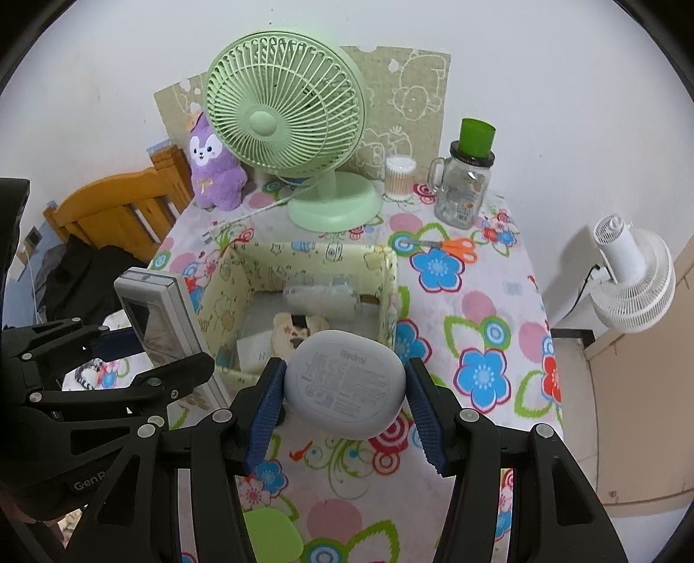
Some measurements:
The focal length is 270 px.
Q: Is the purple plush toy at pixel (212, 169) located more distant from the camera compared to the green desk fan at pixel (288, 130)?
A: Yep
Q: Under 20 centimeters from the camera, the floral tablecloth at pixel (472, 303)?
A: Nope
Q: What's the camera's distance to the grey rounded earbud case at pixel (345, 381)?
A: About 10.3 centimeters
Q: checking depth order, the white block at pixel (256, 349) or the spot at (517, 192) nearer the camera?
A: The white block at pixel (256, 349)
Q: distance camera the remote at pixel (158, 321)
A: About 11.4 centimeters
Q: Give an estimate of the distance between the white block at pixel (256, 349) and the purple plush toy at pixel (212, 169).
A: About 36.2 centimeters
